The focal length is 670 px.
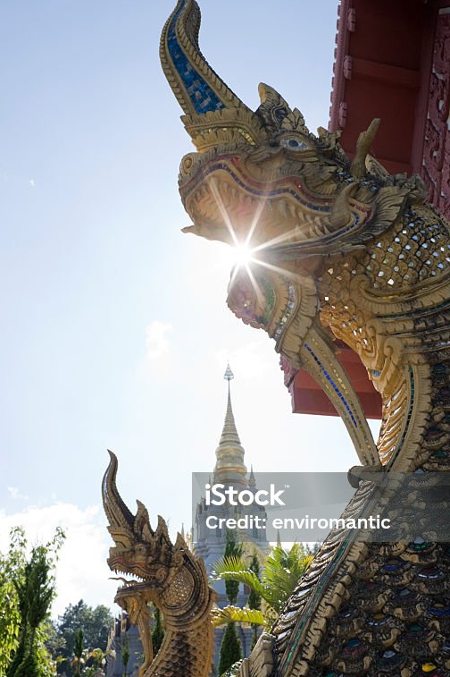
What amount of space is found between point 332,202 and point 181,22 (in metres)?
0.56

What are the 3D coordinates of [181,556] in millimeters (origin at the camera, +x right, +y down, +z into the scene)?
(-226, 1142, 3482)

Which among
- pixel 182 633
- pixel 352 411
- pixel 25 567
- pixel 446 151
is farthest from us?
pixel 25 567

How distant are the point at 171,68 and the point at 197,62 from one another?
0.20ft

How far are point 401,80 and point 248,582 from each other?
23.8 ft

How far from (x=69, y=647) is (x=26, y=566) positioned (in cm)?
4342

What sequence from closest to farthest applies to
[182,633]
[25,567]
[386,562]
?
[386,562] → [182,633] → [25,567]

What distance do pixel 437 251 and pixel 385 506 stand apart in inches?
23.2

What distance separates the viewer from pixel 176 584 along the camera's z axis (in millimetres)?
3270

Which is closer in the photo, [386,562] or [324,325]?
[386,562]

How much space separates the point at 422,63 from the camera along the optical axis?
485 cm

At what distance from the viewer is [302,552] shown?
10.4 metres

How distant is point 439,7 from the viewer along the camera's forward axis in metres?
4.67

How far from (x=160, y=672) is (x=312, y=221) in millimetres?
2080

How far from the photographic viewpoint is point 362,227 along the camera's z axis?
1422 mm

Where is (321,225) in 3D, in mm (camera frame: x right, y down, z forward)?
(206, -239, 1414)

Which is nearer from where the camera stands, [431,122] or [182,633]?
[182,633]

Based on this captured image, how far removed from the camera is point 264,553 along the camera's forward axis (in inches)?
1017

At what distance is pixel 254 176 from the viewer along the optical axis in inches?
57.1

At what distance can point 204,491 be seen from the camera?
236cm

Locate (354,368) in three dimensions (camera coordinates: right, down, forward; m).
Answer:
(0.91, 0.21, 4.61)

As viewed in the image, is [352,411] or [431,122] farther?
[431,122]

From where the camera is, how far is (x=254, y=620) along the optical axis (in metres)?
8.90
